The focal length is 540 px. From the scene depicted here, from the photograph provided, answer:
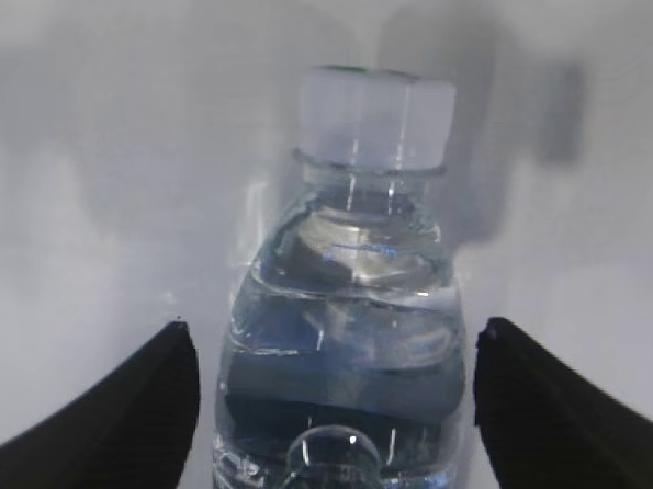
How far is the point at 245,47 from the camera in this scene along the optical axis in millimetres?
136

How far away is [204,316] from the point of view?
0.537 ft

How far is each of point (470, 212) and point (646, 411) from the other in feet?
0.278

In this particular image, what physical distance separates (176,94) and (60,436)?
3.65 inches

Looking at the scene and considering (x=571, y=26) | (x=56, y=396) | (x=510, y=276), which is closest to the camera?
(x=571, y=26)

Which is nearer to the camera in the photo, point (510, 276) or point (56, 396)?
point (510, 276)

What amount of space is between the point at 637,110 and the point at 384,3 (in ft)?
0.227

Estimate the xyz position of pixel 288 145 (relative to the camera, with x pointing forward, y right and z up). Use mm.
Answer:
(144, -10, 27)

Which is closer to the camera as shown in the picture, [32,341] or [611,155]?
[611,155]

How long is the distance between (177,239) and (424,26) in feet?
0.290

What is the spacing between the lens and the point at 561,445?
81 mm

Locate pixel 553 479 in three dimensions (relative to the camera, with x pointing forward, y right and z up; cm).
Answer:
(8.4, 3.5, -3.6)

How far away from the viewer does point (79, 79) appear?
14.2 cm

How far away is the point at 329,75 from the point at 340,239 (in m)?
0.042

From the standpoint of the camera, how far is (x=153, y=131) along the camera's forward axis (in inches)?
5.73

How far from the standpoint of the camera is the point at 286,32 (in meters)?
0.134

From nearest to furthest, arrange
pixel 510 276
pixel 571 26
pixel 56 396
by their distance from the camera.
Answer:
pixel 571 26 → pixel 510 276 → pixel 56 396

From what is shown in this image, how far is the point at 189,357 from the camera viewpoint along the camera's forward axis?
113 mm

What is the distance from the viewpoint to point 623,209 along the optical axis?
144 mm

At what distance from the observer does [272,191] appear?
149 mm

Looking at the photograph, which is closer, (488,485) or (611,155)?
(611,155)

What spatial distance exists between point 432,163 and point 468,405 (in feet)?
0.251

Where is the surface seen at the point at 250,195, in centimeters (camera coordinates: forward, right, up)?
(15.0, -2.1, 1.4)
